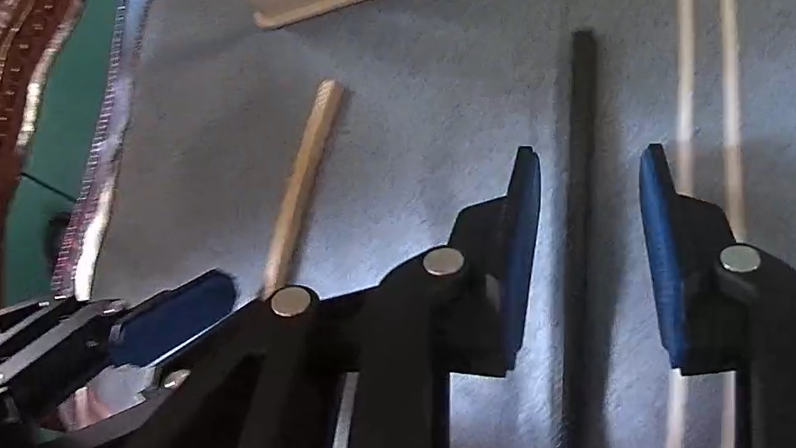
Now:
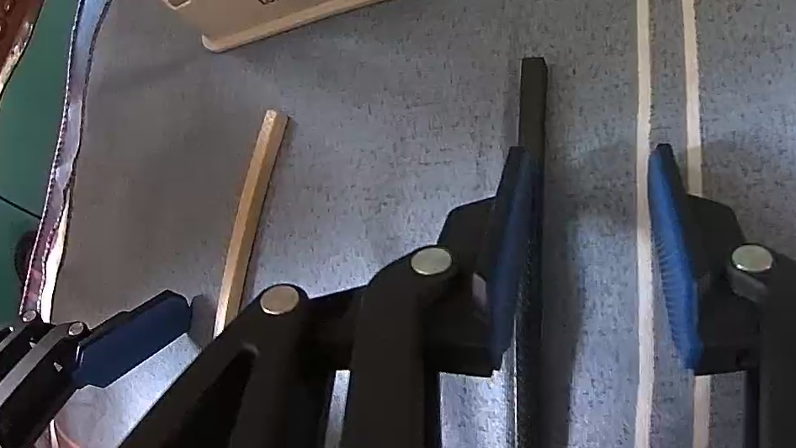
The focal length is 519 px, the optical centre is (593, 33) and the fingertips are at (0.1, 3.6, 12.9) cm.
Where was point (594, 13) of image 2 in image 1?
out of view
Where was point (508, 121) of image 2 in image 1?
[559, 89]
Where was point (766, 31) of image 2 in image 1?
out of view
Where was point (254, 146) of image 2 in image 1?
[309, 114]
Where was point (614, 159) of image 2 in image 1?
[660, 124]
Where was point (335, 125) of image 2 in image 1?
[391, 94]
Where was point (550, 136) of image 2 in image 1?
[599, 102]
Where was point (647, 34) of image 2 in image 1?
[689, 9]
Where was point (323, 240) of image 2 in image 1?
[378, 201]
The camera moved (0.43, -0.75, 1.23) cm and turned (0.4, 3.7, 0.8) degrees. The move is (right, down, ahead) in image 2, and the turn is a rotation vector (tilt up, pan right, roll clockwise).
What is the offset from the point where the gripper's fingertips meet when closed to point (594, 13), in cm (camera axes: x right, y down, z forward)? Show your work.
In image 1: out of view, so can't triangulate
Depth by eye ≈ 16.2 cm
Right of the camera = (x - centre x) * depth / focal length = (594 - 593) * 16.2 / 519 = 0.0 cm
Down from the camera = (y - centre y) * depth / focal length = (13 - 33) * 16.2 / 519 = -0.6 cm
From the fingertips = (right, down, depth) - fingertips = (0.0, -0.6, 16.2) - (0.1, 3.6, 12.9) = (-0.1, -4.2, 3.3) cm
Between the fingers? no
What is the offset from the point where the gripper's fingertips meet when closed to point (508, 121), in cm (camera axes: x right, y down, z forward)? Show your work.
In image 1: (559, 89)
Lens distortion: too large to triangulate
Depth by eye ≈ 15.1 cm
Right of the camera = (x - centre x) * depth / focal length = (508 - 593) * 15.1 / 519 = -2.5 cm
Down from the camera = (y - centre y) * depth / focal length = (121 - 33) * 15.1 / 519 = 2.6 cm
From the fingertips = (right, down, depth) - fingertips = (-2.5, 2.6, 15.1) - (0.1, 3.6, 12.9) = (-2.6, -1.0, 2.2) cm
Between the fingers? no
